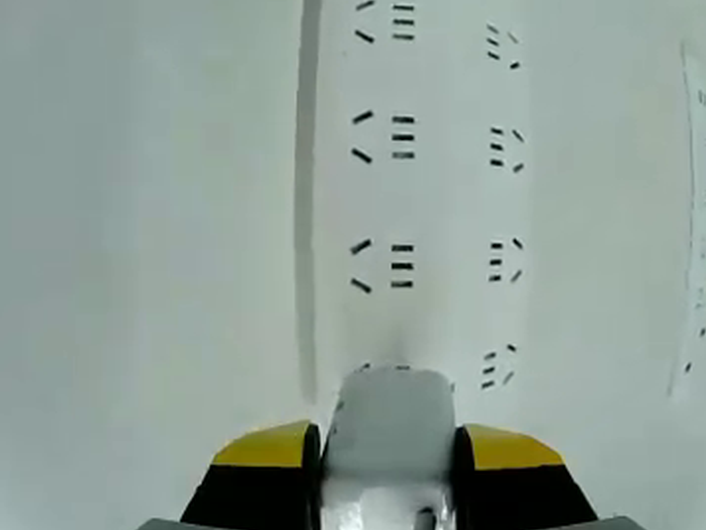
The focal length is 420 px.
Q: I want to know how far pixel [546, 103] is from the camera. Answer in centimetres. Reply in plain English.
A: That's 19 cm.
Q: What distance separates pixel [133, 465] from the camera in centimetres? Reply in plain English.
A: Roughly 16 cm.
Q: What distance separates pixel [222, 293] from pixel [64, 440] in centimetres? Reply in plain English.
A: About 11 cm, straight-line.
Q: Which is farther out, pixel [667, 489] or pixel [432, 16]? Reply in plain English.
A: Pixel [667, 489] sits farther back.
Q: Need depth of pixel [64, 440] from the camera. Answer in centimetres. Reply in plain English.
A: Its depth is about 15 cm.
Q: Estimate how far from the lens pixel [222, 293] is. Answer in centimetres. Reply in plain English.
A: The camera is 16 cm from pixel [222, 293].
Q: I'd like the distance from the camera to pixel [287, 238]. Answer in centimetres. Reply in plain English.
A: 17 cm or so.
